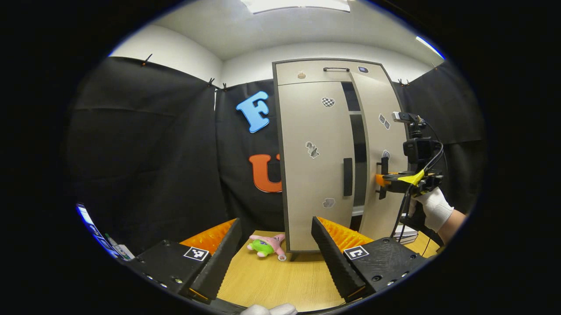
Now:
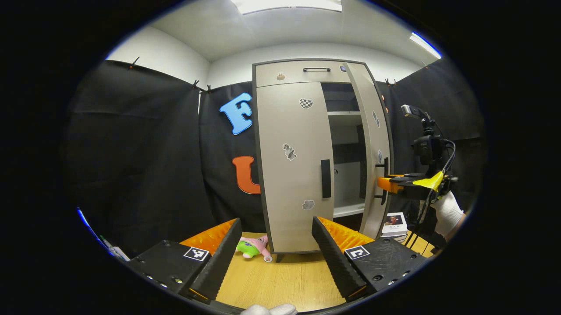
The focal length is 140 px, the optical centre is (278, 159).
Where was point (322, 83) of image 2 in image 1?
[343, 82]
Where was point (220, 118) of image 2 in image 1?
[236, 116]
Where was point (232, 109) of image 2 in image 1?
[248, 107]
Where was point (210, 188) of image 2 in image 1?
[225, 186]
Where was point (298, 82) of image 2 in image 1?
[319, 81]
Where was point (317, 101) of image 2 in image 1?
[339, 100]
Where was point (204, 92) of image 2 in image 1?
[220, 90]
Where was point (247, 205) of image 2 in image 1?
[262, 204]
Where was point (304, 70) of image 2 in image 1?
[324, 69]
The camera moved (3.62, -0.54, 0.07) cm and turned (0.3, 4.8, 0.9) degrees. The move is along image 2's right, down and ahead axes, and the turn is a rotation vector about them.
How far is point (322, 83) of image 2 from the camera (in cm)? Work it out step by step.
In image 1: (343, 82)
Lens distortion: too large to triangulate
Depth by eye ≈ 44.5 cm
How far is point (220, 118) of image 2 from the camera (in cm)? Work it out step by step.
In image 1: (236, 116)
Lens distortion: too large to triangulate
Depth by eye ≈ 89.9 cm
